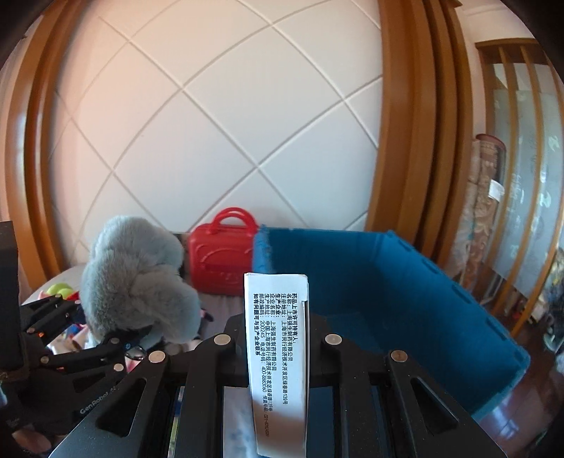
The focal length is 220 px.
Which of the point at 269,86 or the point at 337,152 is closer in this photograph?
the point at 269,86

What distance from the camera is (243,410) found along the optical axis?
0.356 metres

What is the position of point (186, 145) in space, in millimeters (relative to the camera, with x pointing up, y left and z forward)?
(339, 326, 673)

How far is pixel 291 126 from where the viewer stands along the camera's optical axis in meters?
0.690

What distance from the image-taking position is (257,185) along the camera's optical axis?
0.762 meters

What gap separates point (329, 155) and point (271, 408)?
0.804 metres

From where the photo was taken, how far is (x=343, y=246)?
61.1cm

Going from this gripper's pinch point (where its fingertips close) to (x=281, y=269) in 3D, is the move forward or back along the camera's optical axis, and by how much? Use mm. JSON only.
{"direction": "forward", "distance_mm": 487}

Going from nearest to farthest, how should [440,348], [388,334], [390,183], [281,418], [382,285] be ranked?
[281,418] < [440,348] < [388,334] < [382,285] < [390,183]

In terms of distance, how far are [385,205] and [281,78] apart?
1.960 ft

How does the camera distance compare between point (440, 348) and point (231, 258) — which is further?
point (231, 258)

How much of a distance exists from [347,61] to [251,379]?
3.116 ft

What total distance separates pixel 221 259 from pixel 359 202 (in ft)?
1.878

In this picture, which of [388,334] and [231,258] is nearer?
[388,334]

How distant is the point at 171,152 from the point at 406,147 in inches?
33.74

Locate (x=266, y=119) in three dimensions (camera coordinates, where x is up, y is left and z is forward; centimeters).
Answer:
(42.2, 3.9, 67.2)

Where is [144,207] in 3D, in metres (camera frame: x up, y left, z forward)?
(0.131, 0.528, 0.738)

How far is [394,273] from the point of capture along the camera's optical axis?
0.549m

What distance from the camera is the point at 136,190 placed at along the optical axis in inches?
27.82

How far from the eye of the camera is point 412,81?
53.7 centimetres

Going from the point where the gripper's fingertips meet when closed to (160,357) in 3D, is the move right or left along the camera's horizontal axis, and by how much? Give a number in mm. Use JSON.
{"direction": "left", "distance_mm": 43}

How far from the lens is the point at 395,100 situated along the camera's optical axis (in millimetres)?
571

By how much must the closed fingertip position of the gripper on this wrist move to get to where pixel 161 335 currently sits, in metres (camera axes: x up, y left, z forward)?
(-0.040, 0.095, 0.016)

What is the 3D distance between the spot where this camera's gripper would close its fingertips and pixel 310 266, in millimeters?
502

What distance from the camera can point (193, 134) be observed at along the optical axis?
2.169 feet

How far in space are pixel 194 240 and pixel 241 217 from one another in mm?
167

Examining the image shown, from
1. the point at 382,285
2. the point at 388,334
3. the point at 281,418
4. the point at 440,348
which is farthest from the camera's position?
the point at 382,285
